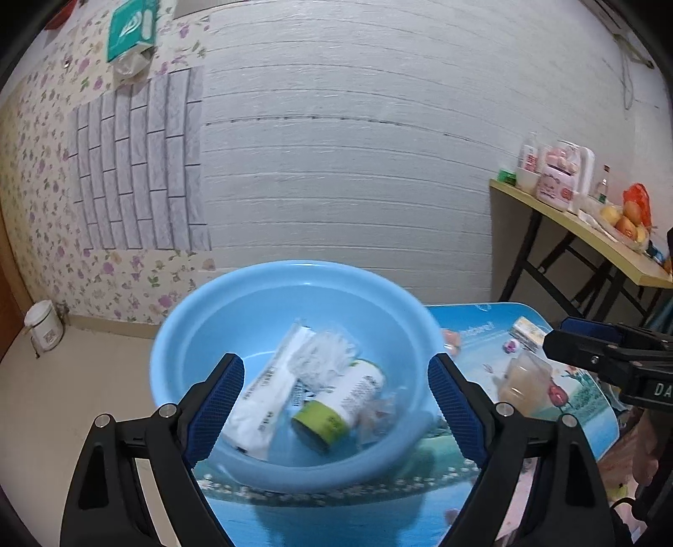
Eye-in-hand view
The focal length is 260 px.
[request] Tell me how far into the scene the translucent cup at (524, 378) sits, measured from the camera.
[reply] about 26.8 cm
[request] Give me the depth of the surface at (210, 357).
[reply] about 24.5 cm
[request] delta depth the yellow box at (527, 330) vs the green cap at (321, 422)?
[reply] about 15.1 cm
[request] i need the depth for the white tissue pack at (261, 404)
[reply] about 22.0 cm
